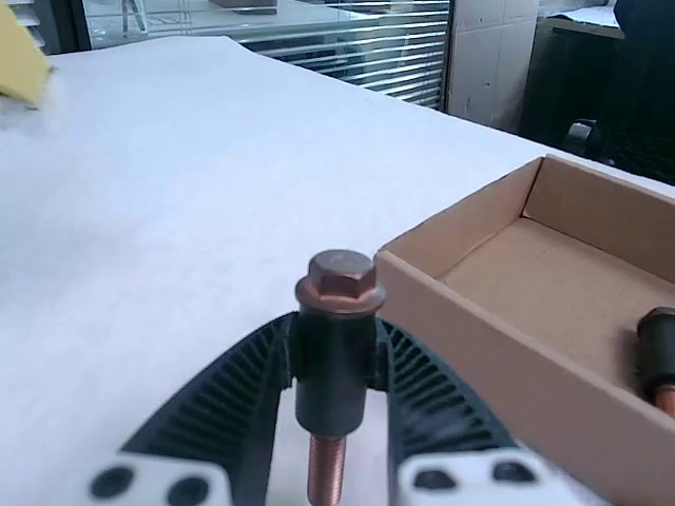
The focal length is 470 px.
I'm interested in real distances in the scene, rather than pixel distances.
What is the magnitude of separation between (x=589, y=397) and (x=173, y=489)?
0.11 meters

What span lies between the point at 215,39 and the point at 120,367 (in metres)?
0.60

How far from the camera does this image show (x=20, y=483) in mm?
145

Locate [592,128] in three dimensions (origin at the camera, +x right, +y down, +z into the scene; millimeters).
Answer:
(350, -180, 684)

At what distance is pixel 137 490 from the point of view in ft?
0.23

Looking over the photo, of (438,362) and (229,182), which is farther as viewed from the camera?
(229,182)

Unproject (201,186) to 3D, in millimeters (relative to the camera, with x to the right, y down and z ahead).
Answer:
(-96, -44, 313)

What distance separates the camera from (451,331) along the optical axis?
161 mm

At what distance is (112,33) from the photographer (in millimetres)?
666

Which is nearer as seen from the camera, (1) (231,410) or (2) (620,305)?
(1) (231,410)

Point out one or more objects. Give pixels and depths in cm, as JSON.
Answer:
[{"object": "copper hex-head bolt", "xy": [338, 280], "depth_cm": 10.9}]

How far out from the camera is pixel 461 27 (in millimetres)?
932

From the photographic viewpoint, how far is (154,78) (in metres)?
0.50

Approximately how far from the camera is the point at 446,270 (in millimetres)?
243

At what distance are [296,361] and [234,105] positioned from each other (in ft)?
1.24

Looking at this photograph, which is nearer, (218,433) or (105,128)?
(218,433)

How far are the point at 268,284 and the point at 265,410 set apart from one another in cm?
13.9

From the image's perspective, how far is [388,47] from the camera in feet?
2.96
